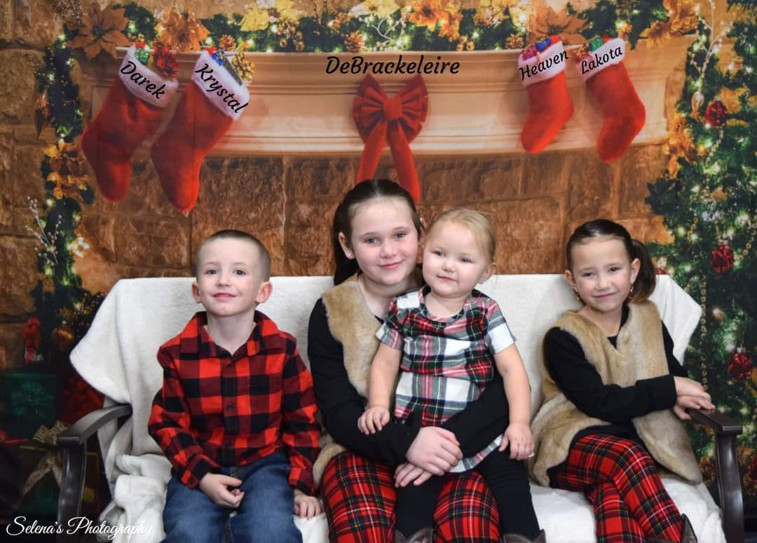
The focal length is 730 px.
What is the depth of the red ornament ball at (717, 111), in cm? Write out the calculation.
Opposite edges: (716, 99), (716, 126)
Actual span: about 10.2 cm
Apparent span = 126 - 99 = 27 px
Depth = focal length * actual span / apparent span = 730 * 10.2 / 27 = 275.8 cm
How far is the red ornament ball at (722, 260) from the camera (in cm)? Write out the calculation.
Opposite edges: (722, 243), (722, 273)
Actual span: about 11.6 cm
Apparent span = 273 - 243 = 30 px
Depth = focal length * actual span / apparent span = 730 * 11.6 / 30 = 282.3 cm
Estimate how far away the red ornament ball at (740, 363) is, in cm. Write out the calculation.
Opposite edges: (740, 346), (740, 380)
Actual span: about 13.0 cm
Apparent span = 380 - 346 = 34 px
Depth = focal length * actual span / apparent span = 730 * 13.0 / 34 = 279.1 cm
